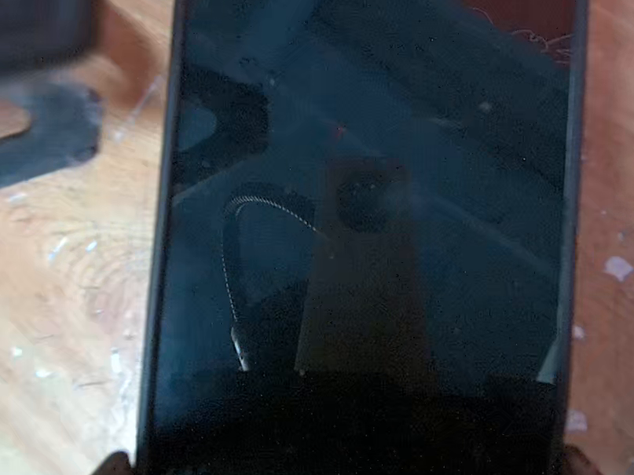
Tell me the distance between the camera and the point at (224, 77).
=> Looks like 9.5 cm.
Tell me the distance between the camera and the point at (253, 104).
=> Looks like 9.5 cm.
Tell me the distance between the camera and the point at (452, 125).
=> Looks like 9.2 cm.
Tell me the distance between the camera and the point at (199, 348).
=> Looks like 9.7 cm.
Tell me the distance between the camera and the point at (456, 341).
=> Looks like 9.4 cm.
Tell me the distance between the camera and the point at (49, 282).
=> Looks like 15.7 cm.
